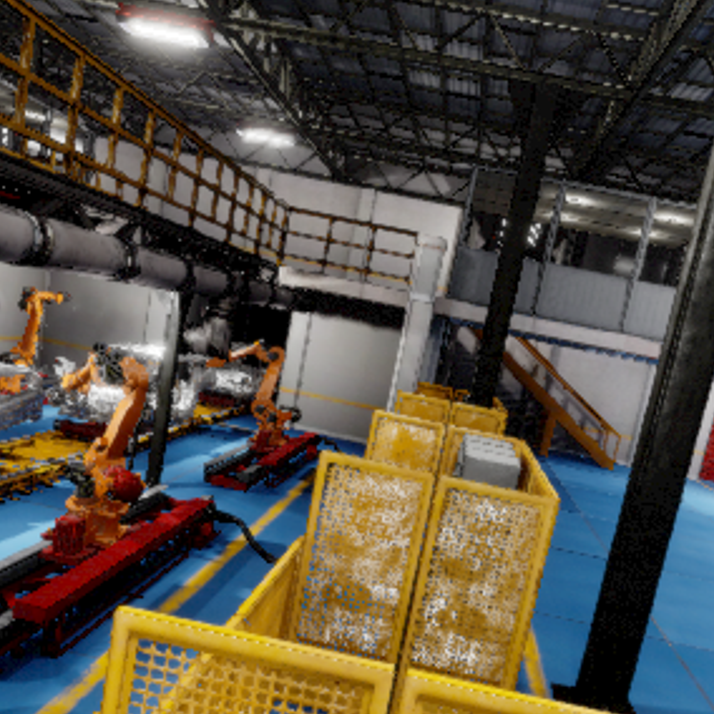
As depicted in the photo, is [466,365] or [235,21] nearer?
[235,21]

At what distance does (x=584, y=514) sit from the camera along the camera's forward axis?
59.5 feet

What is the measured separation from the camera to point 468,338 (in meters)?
30.3

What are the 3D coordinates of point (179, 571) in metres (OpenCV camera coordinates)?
(-2.12, 2.64, 9.53)

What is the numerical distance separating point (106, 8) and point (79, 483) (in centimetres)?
1513

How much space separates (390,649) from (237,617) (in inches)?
93.4

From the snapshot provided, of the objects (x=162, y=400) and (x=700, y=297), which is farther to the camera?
(x=162, y=400)

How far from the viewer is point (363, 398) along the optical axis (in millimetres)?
22564

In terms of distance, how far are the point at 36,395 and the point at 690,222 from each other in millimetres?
15203

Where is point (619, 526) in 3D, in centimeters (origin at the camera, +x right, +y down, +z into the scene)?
(257, 168, 756)

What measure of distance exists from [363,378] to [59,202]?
14138 millimetres

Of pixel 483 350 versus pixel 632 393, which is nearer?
pixel 483 350

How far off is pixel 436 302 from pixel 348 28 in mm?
5895

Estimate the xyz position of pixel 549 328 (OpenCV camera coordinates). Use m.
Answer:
(4.40, -0.54, 18.32)

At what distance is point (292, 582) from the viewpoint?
6589 mm

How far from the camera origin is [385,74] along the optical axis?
67.5ft

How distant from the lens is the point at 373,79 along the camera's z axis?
2126cm

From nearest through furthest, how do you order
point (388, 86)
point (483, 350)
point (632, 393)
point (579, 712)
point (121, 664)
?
point (579, 712)
point (121, 664)
point (483, 350)
point (388, 86)
point (632, 393)

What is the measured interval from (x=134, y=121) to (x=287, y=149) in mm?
5825

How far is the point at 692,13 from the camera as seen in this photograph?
35.9 feet

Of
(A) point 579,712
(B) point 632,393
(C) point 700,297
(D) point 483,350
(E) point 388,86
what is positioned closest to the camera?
(A) point 579,712

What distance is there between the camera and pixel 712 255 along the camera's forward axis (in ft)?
23.6

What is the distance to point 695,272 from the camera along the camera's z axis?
285 inches
